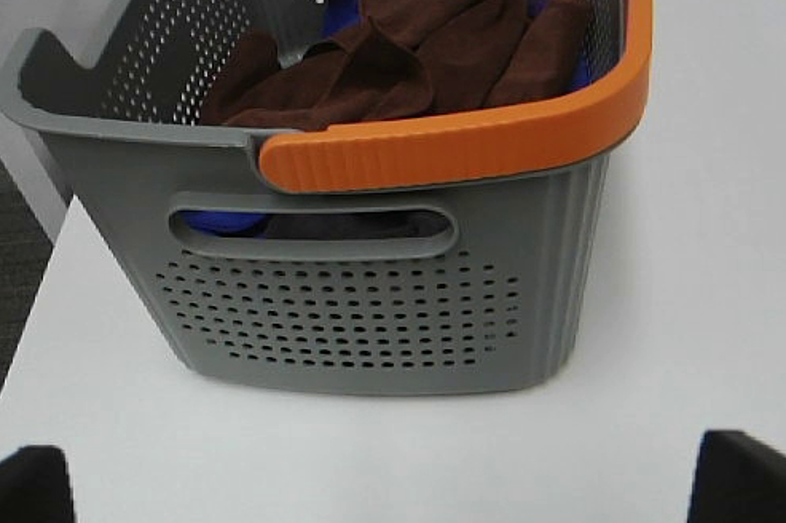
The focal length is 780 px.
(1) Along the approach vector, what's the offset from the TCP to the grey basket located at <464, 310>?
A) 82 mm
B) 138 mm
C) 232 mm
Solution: C
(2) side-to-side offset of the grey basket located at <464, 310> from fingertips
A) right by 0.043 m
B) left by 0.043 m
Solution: A
